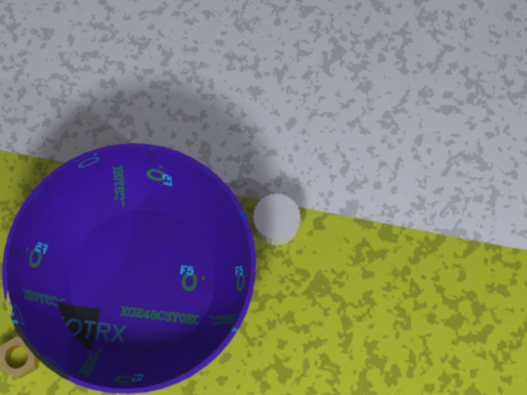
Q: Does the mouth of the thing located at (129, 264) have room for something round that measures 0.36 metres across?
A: no
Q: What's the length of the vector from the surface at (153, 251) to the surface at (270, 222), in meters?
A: 0.09
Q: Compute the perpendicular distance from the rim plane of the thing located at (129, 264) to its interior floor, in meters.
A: 0.07
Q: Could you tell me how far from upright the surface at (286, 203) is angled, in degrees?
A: 90
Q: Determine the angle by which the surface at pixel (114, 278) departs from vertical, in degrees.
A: 90
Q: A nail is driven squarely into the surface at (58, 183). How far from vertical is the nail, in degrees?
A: 83
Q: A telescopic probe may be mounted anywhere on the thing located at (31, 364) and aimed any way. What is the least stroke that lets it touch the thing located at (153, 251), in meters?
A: 0.02
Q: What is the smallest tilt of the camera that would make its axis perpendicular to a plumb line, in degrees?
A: 75
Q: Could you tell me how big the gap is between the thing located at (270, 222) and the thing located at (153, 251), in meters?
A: 0.02
